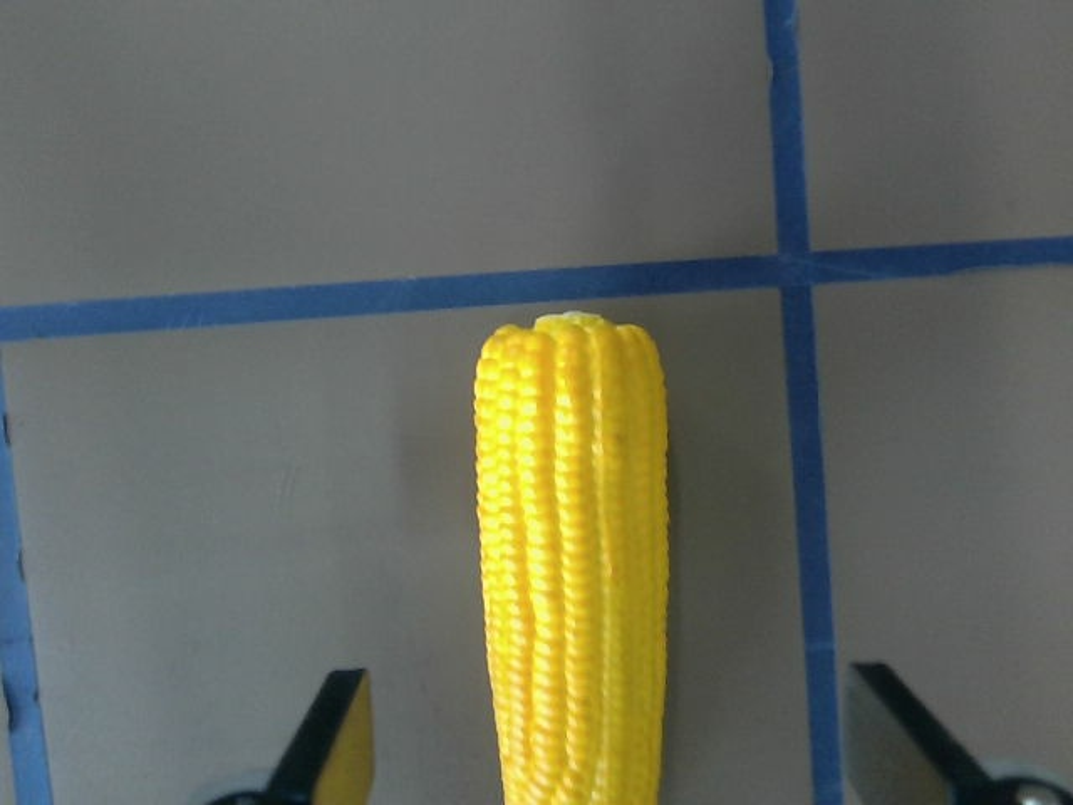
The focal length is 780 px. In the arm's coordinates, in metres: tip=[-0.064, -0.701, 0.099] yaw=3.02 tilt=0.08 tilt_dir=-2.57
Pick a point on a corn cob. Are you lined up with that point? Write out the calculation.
Corn cob: at (570, 571)
Where the gripper would land: (581, 624)
Error right in the image: about -0.002 m
Error up in the image: about 0.014 m
Image right, in the arm's axes = (cos(yaw), sin(yaw)) = (cos(3.02), sin(3.02)) = (-0.993, 0.121)
Image up, in the arm's axes = (-sin(yaw), cos(yaw)) = (-0.121, -0.993)
Move = error right * image right + error up * image up = -0.002 * (-0.993, 0.121) + 0.014 * (-0.121, -0.993) = (0.000, -0.014) m
Target = tip + move = (-0.064, -0.701) + (0.000, -0.014) = (-0.064, -0.715) m
Length of the move = sqrt(0.000^2 + (-0.014)^2) = 0.014 m
Lined up (within 0.02 m)? 0.014 < 0.02, so yes
